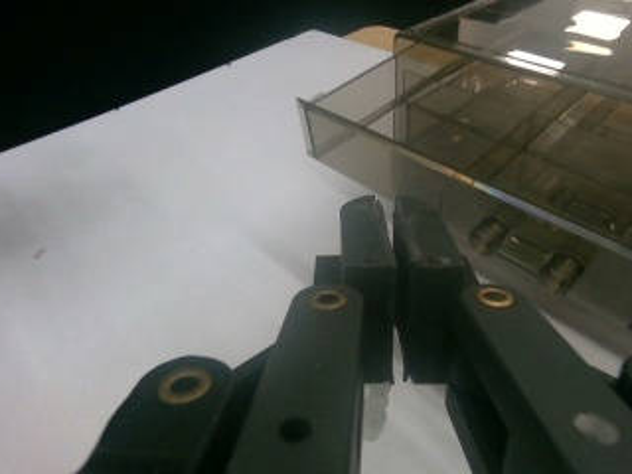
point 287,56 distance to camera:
0.48 m.
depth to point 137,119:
0.41 m.
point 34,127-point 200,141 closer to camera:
Point 200,141.
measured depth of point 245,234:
0.28 m.
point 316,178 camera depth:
0.31 m.
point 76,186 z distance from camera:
0.34 m.
